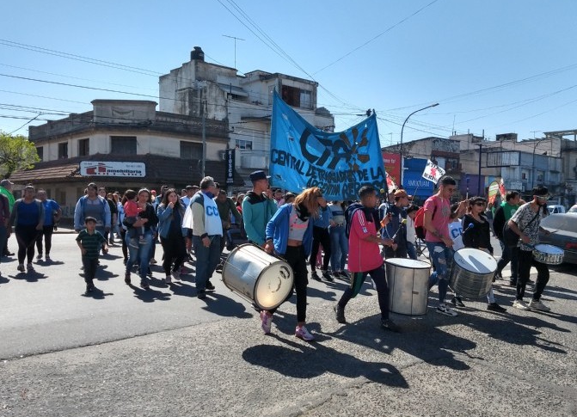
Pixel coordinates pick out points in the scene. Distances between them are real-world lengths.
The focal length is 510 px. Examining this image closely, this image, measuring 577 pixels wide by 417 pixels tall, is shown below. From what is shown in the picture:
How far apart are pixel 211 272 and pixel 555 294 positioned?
20.8ft

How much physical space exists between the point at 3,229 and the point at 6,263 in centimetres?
204

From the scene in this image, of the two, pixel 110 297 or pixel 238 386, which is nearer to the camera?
pixel 238 386

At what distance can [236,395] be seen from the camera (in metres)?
4.18

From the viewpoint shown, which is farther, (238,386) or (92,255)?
(92,255)

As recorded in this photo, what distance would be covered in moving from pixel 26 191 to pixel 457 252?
8183 mm

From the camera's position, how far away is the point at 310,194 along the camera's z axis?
591 centimetres

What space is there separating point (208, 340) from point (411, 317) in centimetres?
271

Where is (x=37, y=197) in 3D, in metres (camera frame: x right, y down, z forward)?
(-5.50, -0.25, 11.30)

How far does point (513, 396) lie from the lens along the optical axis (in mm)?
4266

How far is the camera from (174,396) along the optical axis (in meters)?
4.12

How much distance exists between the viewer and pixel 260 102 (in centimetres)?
4521

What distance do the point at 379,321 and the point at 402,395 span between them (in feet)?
8.17

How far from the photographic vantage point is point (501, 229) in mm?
10370

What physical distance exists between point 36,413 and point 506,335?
5149mm

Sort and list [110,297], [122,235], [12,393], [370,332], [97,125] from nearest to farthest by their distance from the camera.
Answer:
1. [12,393]
2. [370,332]
3. [110,297]
4. [122,235]
5. [97,125]

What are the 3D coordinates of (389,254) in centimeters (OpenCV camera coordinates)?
(189, 87, 950)

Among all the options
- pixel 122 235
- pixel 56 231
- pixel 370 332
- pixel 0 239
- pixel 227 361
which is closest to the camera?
pixel 227 361

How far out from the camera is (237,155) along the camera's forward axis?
40322mm

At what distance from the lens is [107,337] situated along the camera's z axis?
5699mm

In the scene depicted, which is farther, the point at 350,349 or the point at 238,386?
the point at 350,349

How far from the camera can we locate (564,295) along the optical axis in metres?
9.34

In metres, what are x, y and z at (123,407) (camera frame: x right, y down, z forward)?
(-1.26, 1.52, 3.91)
